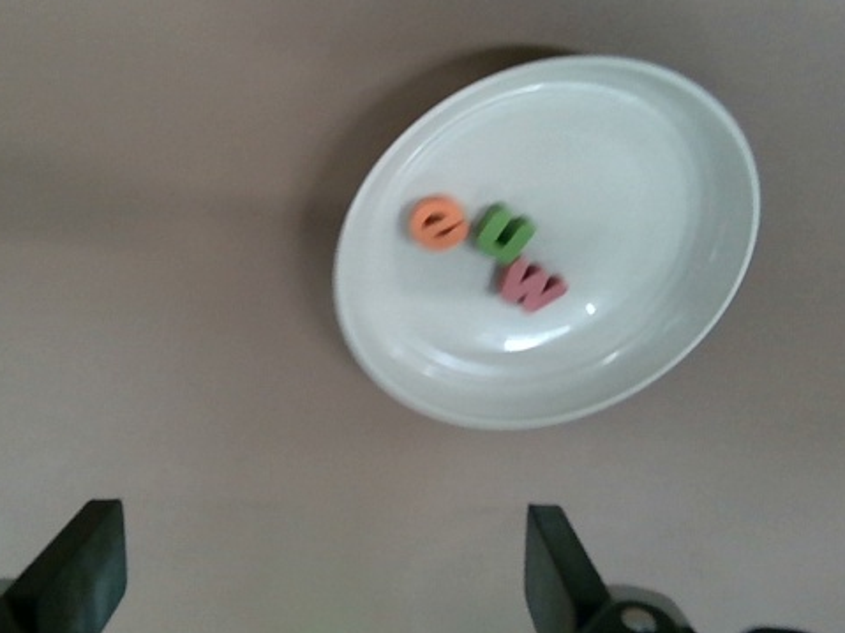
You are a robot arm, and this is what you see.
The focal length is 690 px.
How far must I push the gripper forward so the fingertips line up with the beige plate near x=655, y=161, in cm? ~16.0 cm
Is the beige plate near x=655, y=161 located on the left relative to the gripper in this image? (yes/no) no
